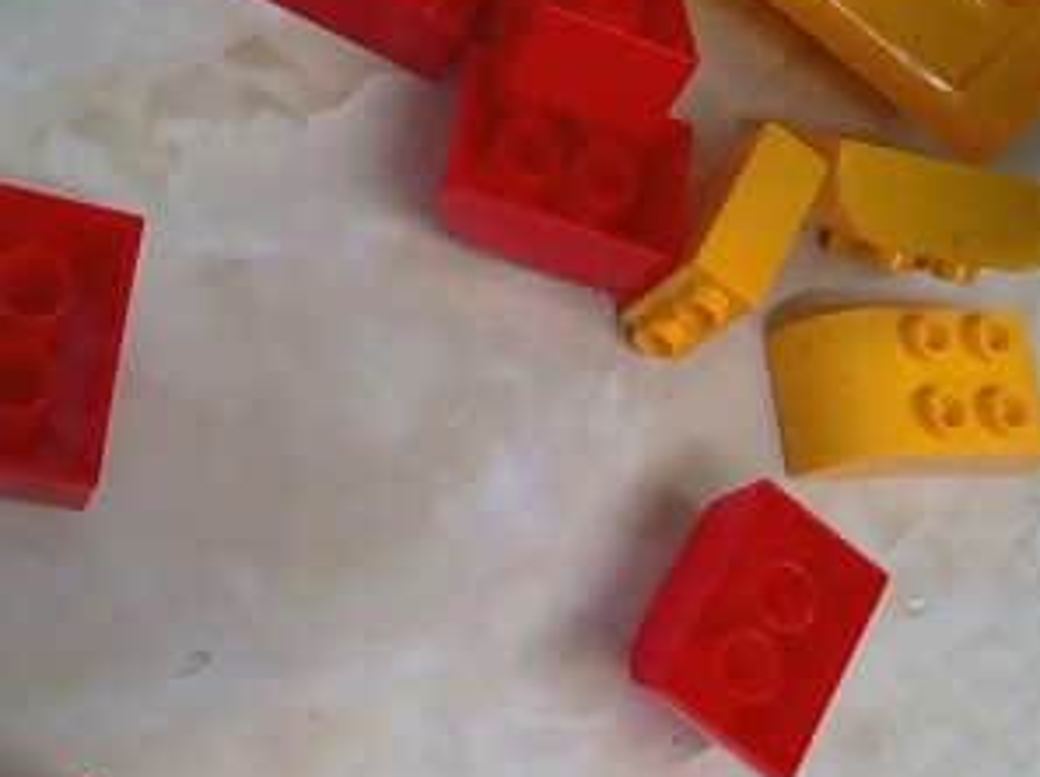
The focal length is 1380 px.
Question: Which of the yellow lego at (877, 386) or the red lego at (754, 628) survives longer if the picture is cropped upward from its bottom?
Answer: the yellow lego

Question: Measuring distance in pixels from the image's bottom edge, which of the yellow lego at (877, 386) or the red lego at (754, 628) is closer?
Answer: the red lego

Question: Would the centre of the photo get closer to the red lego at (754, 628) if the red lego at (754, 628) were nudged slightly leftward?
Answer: yes

